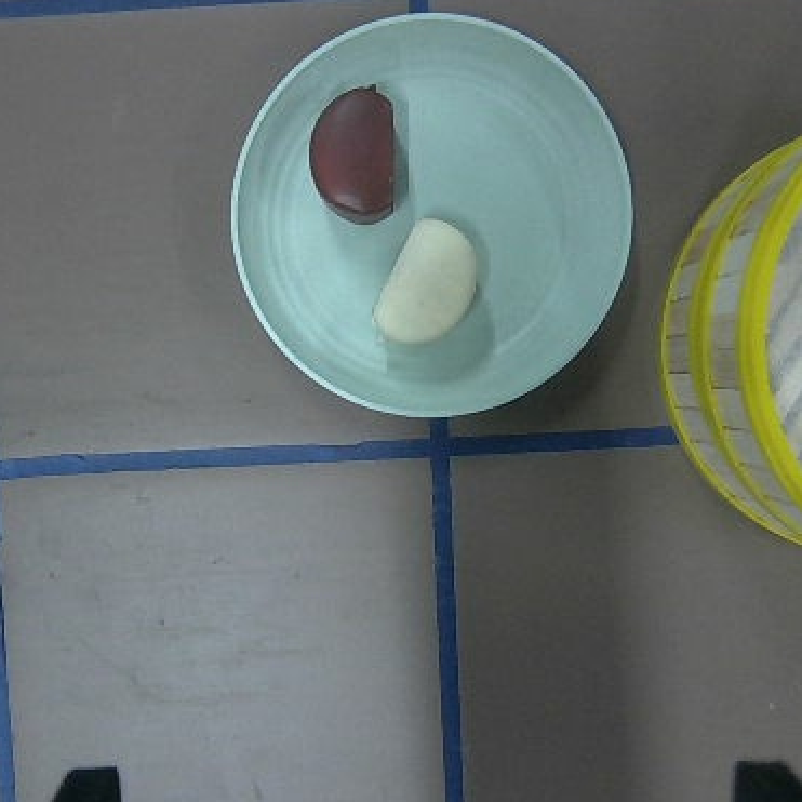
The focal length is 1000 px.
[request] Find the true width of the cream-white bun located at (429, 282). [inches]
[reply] 1.6in.
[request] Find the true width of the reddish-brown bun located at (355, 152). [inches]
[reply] 1.6in.
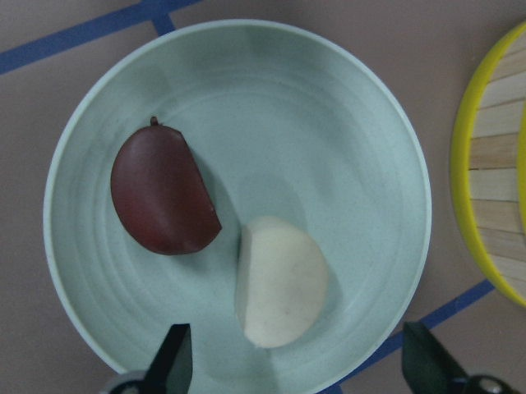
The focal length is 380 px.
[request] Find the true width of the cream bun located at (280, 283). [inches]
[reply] 1.9in.
